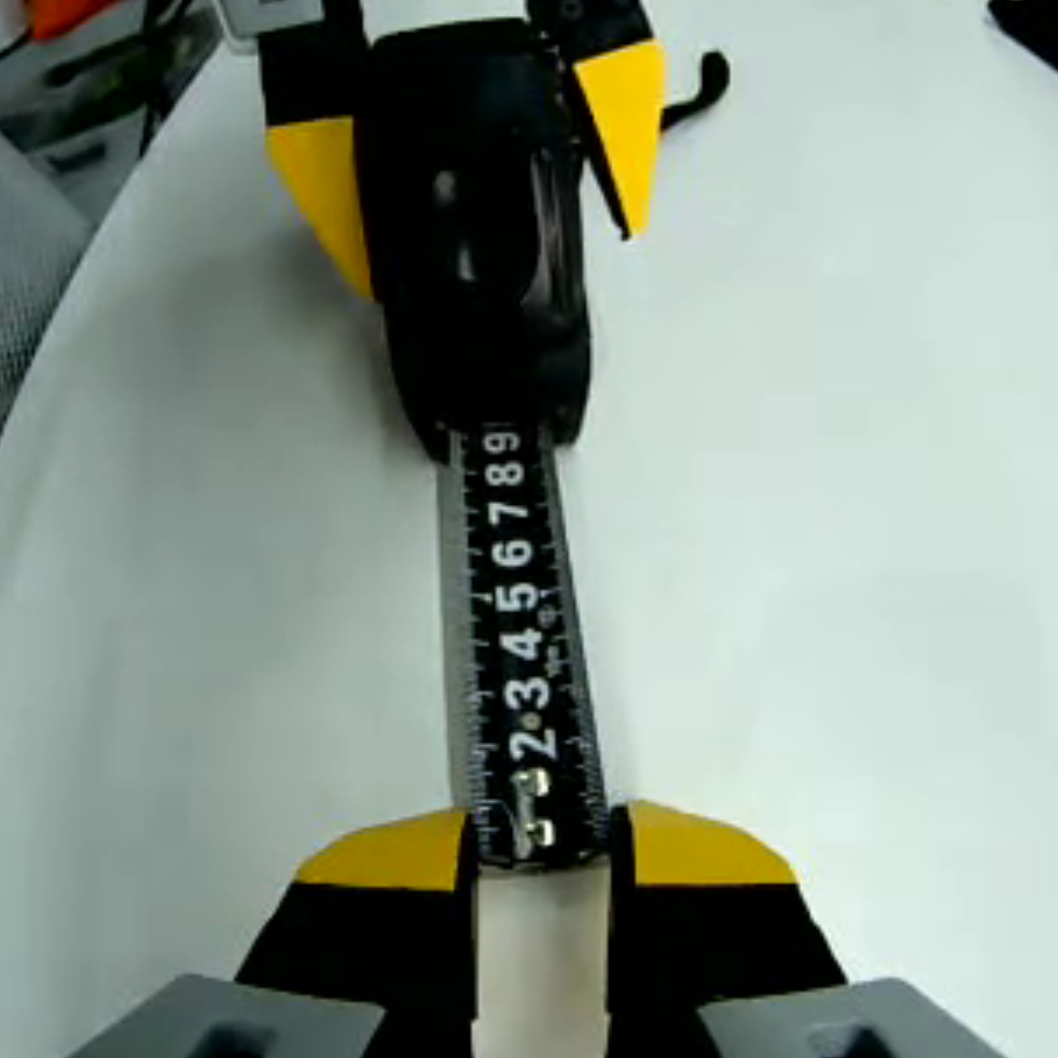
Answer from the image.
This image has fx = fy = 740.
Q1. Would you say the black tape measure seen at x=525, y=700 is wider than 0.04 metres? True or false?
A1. False

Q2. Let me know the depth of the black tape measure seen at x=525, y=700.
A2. The depth is 5 inches.

